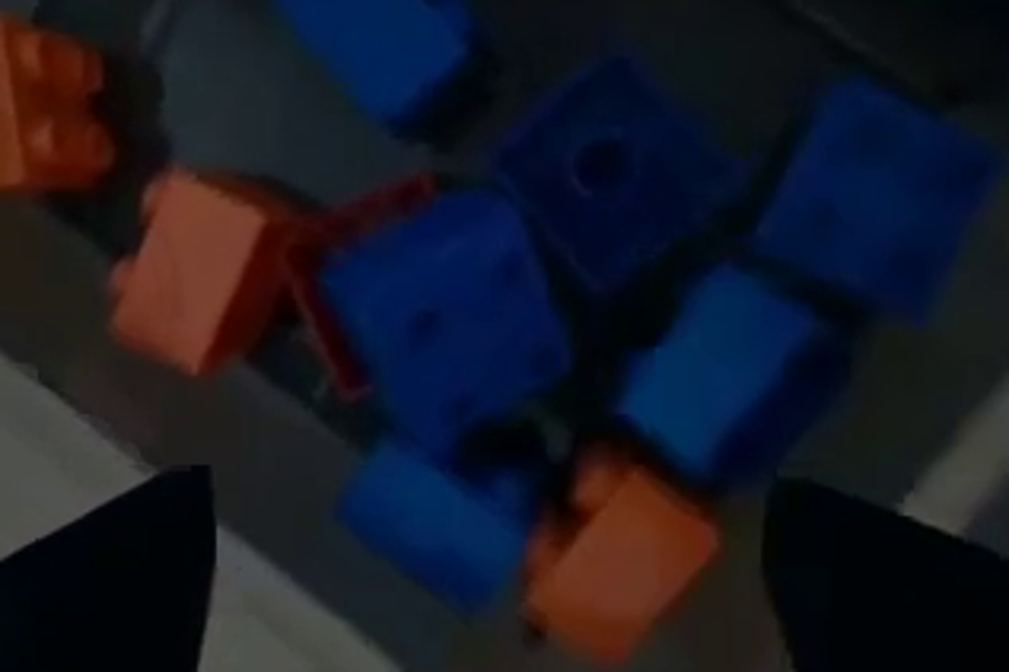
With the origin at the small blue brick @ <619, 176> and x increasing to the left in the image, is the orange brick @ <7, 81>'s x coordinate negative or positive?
Positive.
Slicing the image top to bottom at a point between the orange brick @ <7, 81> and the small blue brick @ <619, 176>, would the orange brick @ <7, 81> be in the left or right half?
Left.
